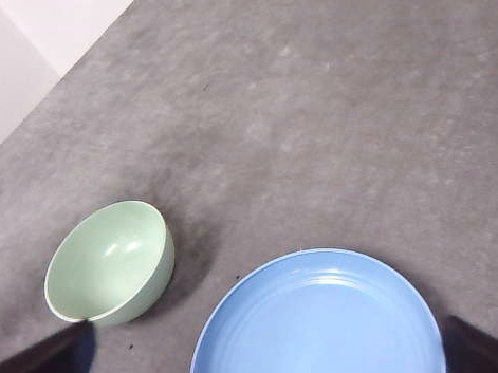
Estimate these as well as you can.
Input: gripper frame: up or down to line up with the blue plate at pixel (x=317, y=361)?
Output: Down
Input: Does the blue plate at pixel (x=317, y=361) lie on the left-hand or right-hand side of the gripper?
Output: Right
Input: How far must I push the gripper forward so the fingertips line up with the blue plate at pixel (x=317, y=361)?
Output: ~0.21 m
